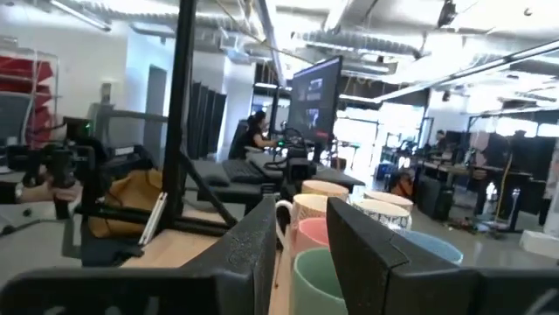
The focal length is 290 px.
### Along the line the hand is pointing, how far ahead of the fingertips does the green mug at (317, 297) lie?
Around 64 mm

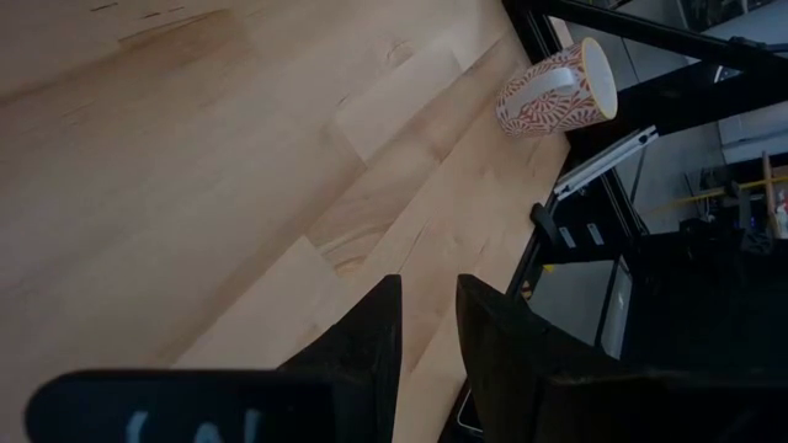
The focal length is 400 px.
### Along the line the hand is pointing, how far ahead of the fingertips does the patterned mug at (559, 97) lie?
Around 319 mm

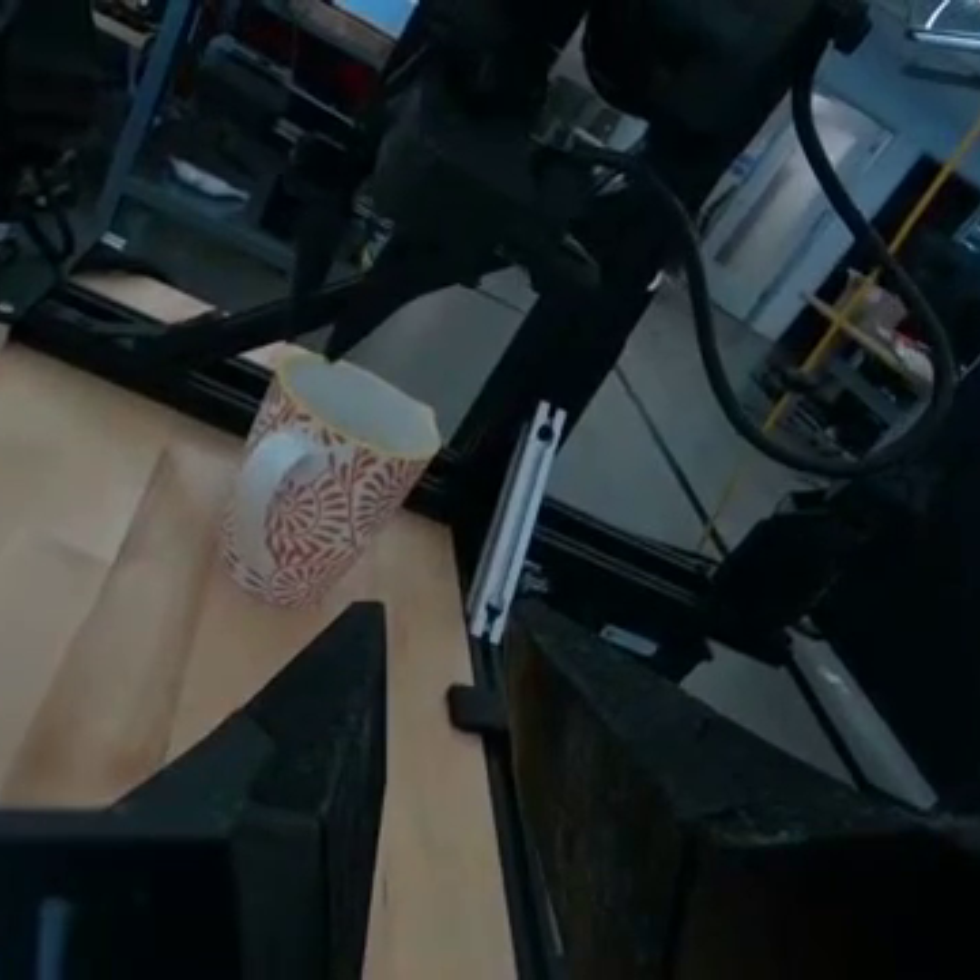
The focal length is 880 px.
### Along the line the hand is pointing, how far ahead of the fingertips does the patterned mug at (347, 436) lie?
Around 274 mm

